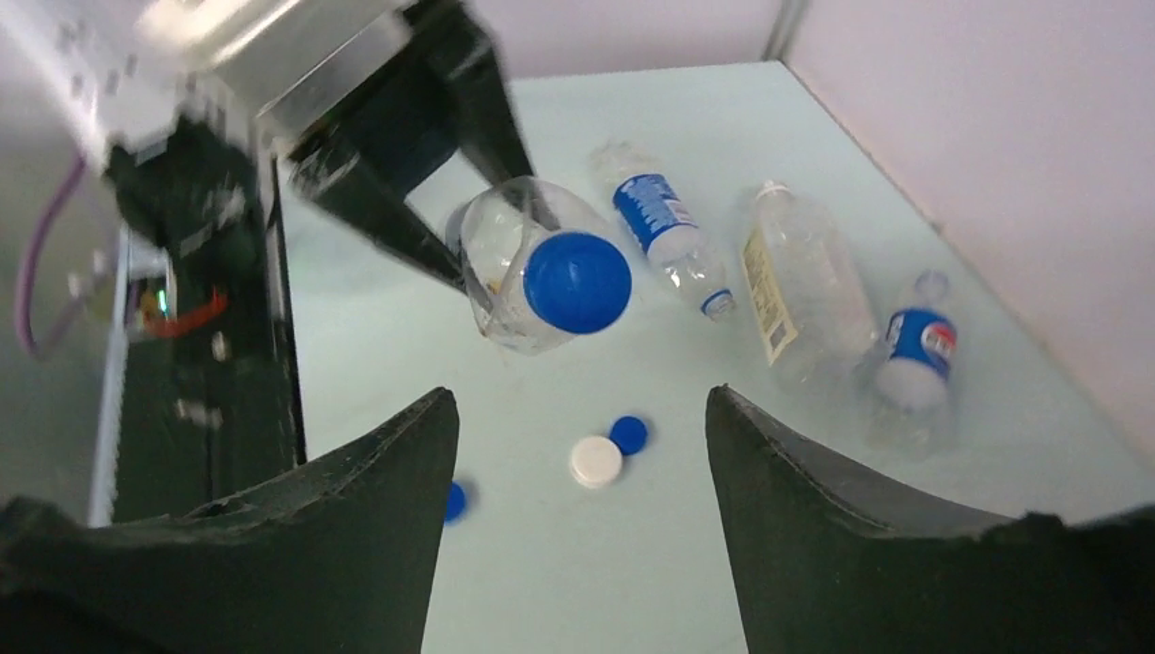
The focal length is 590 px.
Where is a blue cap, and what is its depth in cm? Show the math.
Position in the image: (579, 282)
Edges: (523, 283), (631, 283)
Span in pixels = 631 - 523 = 108 px
Real span ≈ 3.1 cm
Distance from the camera = focal length * real span / span in pixels = 590 * 3.1 / 108 = 16.9 cm
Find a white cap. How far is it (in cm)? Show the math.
Position in the image: (595, 457)
Edges: (595, 436), (595, 488)
Span in pixels = 488 - 436 = 52 px
Real span ≈ 4.0 cm
Distance from the camera = focal length * real span / span in pixels = 590 * 4.0 / 52 = 45.4 cm
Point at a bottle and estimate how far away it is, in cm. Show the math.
Position in the image: (684, 258)
Edges: (641, 246), (688, 215)
Span in pixels = sqrt((688 - 641)^2 + (246 - 215)^2) = 56 px
Real span ≈ 5.4 cm
Distance from the camera = focal length * real span / span in pixels = 590 * 5.4 / 56 = 56.9 cm
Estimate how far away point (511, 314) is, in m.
0.21
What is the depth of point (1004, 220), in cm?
63.5
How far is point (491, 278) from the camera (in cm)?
21.6
